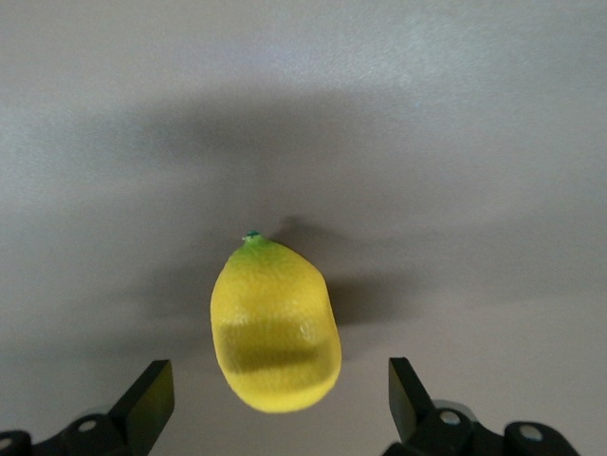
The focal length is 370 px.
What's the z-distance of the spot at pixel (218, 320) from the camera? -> Roughly 0.17 metres
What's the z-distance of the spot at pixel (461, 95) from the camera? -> Roughly 0.17 metres
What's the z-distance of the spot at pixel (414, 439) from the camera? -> Roughly 0.09 metres
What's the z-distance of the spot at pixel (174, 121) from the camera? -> Roughly 0.18 metres
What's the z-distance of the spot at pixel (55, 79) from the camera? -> Roughly 0.18 metres
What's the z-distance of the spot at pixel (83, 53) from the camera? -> Roughly 0.17 metres
